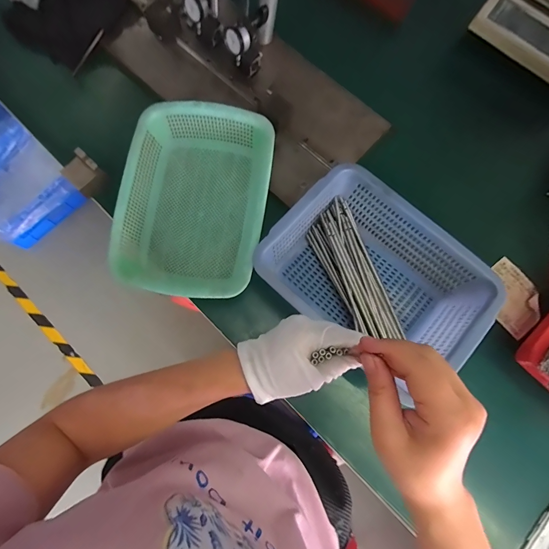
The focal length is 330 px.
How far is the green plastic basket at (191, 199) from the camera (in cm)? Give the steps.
Endpoints: (212, 102), (174, 296)
Real size ~ 32.4 cm
Size in the image = sqrt((212 - 174)**2 + (296 - 102)**2) = 198 px
Distance = focal length * real size / size in the image = 330 * 32.4 / 198 = 54.0 cm
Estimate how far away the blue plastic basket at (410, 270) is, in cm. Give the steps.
Endpoints: (287, 211), (471, 355)
Real size ~ 36.5 cm
Size in the image = sqrt((471 - 287)**2 + (355 - 211)**2) = 234 px
Distance = focal length * real size / size in the image = 330 * 36.5 / 234 = 51.5 cm
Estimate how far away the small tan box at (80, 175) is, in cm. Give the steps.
Endpoints: (70, 161), (100, 189)
Real size ~ 7.1 cm
Size in the image = sqrt((100 - 70)**2 + (189 - 161)**2) = 41 px
Distance = focal length * real size / size in the image = 330 * 7.1 / 41 = 57.1 cm
